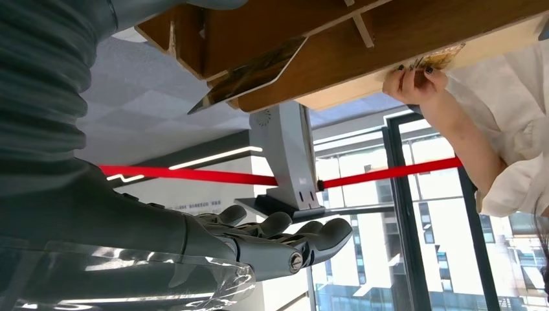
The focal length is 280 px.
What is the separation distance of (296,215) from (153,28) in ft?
3.203

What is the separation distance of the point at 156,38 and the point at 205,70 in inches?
1.30

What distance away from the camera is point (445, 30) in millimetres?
139

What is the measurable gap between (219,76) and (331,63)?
7.0 centimetres

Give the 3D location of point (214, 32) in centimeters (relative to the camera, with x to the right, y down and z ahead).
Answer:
(-3.8, -8.2, 17.9)

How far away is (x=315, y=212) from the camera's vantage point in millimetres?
1184

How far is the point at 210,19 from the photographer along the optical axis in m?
0.181

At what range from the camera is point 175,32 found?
0.167 metres

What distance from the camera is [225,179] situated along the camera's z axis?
988 mm

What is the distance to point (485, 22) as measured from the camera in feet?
0.427

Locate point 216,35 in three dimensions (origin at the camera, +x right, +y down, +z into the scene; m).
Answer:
(-0.036, -0.079, 0.178)

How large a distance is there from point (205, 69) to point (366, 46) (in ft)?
0.327

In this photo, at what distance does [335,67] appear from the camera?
169mm

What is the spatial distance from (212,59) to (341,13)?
0.083 m

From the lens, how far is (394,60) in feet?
0.494

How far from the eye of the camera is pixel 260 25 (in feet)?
0.527

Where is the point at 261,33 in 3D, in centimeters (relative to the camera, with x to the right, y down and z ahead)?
(-0.7, -7.2, 16.0)

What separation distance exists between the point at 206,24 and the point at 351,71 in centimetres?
10.0
